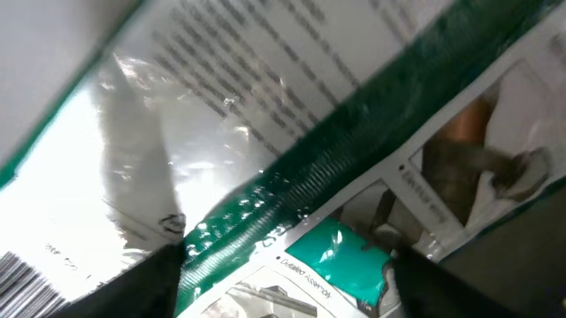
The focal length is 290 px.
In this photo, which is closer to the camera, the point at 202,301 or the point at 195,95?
the point at 195,95

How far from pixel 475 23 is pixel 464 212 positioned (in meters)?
0.059

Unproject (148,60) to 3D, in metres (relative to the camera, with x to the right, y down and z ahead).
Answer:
(-0.037, -0.027, 0.078)

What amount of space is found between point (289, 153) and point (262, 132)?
11 mm

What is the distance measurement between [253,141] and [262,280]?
0.164ft

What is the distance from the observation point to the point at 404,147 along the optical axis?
0.089 metres

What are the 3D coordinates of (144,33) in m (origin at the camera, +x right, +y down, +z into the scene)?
(-0.037, -0.034, 0.075)

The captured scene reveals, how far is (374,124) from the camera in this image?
0.086 metres

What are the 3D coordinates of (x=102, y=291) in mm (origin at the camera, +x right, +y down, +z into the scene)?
(-41, 30, 63)

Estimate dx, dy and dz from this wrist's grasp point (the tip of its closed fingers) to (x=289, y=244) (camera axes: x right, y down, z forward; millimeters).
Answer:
(2, -5, 1)

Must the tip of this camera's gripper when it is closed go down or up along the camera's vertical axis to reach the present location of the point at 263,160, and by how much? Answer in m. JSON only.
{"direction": "up", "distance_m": 0.033}

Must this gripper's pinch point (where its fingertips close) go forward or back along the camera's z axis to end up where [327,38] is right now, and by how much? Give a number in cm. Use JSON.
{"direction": "back", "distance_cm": 1.8}

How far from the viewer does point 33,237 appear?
0.304 ft

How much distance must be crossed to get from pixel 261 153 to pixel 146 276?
0.046m

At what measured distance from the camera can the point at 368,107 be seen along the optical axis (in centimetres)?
8.4

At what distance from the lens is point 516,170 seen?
93 millimetres

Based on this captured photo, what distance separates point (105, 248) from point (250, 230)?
5.0 cm

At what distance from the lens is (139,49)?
0.252 ft

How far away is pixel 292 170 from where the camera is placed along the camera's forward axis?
0.089 metres

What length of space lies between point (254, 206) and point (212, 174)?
17mm

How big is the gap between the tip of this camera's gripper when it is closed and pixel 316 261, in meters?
0.012

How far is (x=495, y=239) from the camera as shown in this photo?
110 millimetres

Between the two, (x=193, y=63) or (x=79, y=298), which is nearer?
(x=193, y=63)

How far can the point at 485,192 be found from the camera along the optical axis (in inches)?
3.69
